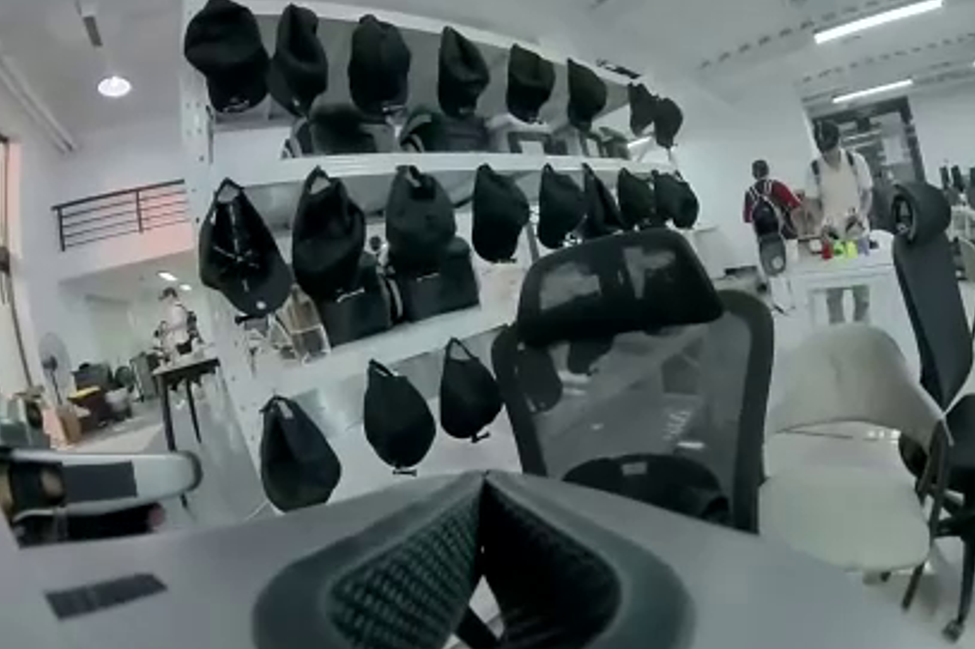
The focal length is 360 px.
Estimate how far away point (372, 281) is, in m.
0.969
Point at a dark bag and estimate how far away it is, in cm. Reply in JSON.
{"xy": [396, 413], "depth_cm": 70.2}
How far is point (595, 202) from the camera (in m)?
1.182
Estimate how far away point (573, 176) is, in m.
1.197
